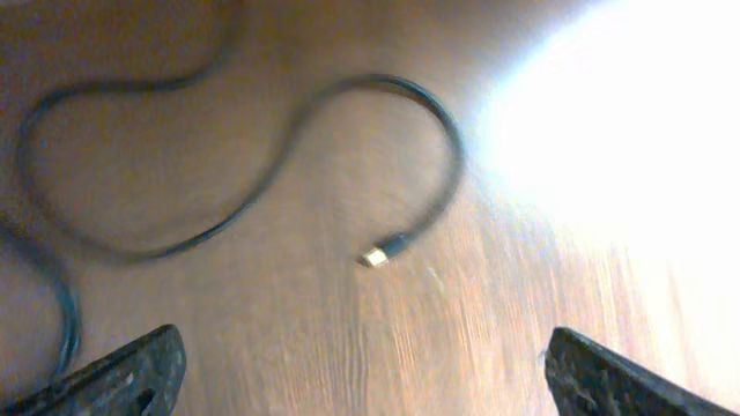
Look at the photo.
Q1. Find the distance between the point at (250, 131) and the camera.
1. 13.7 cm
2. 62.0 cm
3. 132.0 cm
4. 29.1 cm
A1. 4.

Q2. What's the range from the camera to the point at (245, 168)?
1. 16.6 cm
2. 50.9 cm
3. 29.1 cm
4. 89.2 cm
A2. 3.

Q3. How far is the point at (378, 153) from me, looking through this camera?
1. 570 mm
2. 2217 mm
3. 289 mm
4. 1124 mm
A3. 3.

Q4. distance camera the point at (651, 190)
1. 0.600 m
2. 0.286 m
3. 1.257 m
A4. 2.

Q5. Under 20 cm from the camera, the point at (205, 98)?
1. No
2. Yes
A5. 1.

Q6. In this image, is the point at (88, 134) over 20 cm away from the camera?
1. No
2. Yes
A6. 2.

